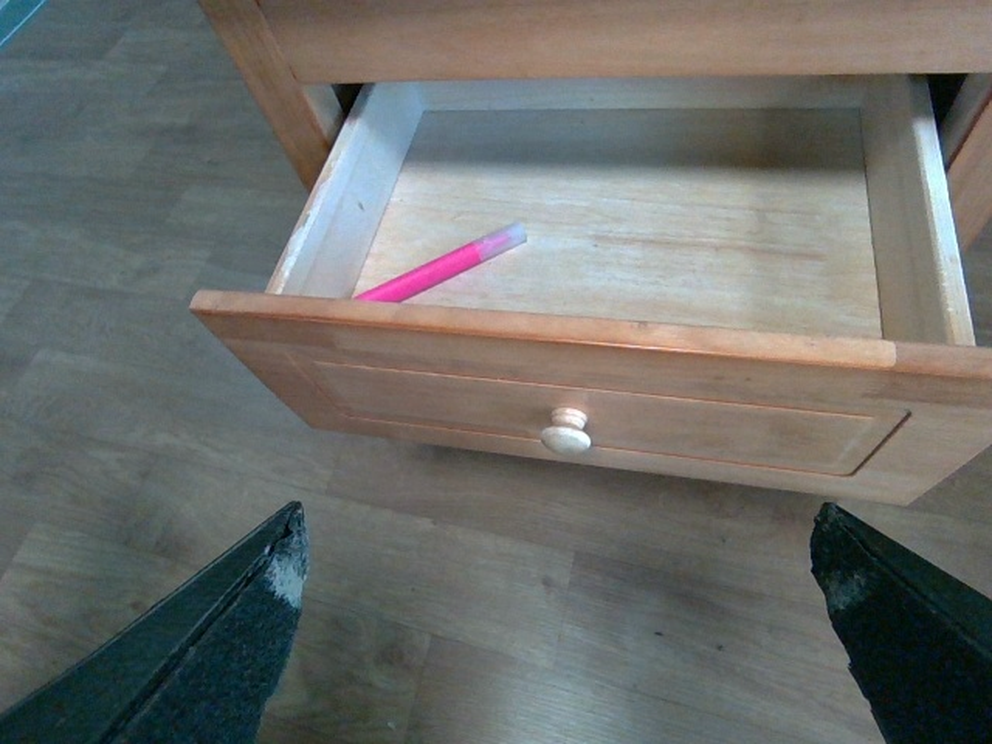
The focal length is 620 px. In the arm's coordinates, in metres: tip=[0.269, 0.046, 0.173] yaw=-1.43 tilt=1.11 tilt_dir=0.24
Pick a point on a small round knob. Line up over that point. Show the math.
Small round knob: pixel (563, 437)
Going straight down, the gripper lands at: (615, 730)
Offset right in the picture ≈ -0.008 m
Offset up in the picture ≈ 0.105 m
Picture right, in the arm's axes = (cos(yaw), sin(yaw)) = (cos(-1.43), sin(-1.43)) = (0.140, -0.990)
Picture up, in the arm's axes = (-sin(yaw), cos(yaw)) = (0.990, 0.140)
Move = offset right * picture right + offset up * picture up = -0.008 * (0.140, -0.990) + 0.105 * (0.990, 0.140) = (0.103, 0.023) m
Goal = tip + move = (0.269, 0.046) + (0.103, 0.023) = (0.372, 0.069) m
Length of the move = sqrt(0.103^2 + 0.023^2) = 0.106 m
Lined up already (within 0.02 m)? 0.106 >= 0.02, so no
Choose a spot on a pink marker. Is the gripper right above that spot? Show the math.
Pink marker: pixel (419, 279)
Going straight down, the gripper lands at: (615, 730)
Offset right in the picture ≈ -0.099 m
Offset up in the picture ≈ 0.241 m
Picture right, in the arm's axes = (cos(yaw), sin(yaw)) = (cos(-1.43), sin(-1.43)) = (0.140, -0.990)
Picture up, in the arm's axes = (-sin(yaw), cos(yaw)) = (0.990, 0.140)
Move = offset right * picture right + offset up * picture up = -0.099 * (0.140, -0.990) + 0.241 * (0.990, 0.140) = (0.225, 0.132) m
Goal = tip + move = (0.269, 0.046) + (0.225, 0.132) = (0.494, 0.178) m
Length of the move = sqrt(0.225^2 + 0.132^2) = 0.261 m
Lined up (within 0.02 m)? 0.261 >= 0.02, so no
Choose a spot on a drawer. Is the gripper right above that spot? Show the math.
Drawer: pixel (735, 282)
Going straight down, the gripper lands at: (615, 730)
Offset right in the picture ≈ 0.099 m
Offset up in the picture ≈ 0.220 m
Picture right, in the arm's axes = (cos(yaw), sin(yaw)) = (cos(-1.43), sin(-1.43)) = (0.140, -0.990)
Picture up, in the arm's axes = (-sin(yaw), cos(yaw)) = (0.990, 0.140)
Move = offset right * picture right + offset up * picture up = 0.099 * (0.140, -0.990) + 0.220 * (0.990, 0.140) = (0.232, -0.067) m
Goal = tip + move = (0.269, 0.046) + (0.232, -0.067) = (0.501, -0.021) m
Length of the move = sqrt(0.232^2 + (-0.067)^2) = 0.241 m
Lined up (within 0.02 m)? 0.241 >= 0.02, so no
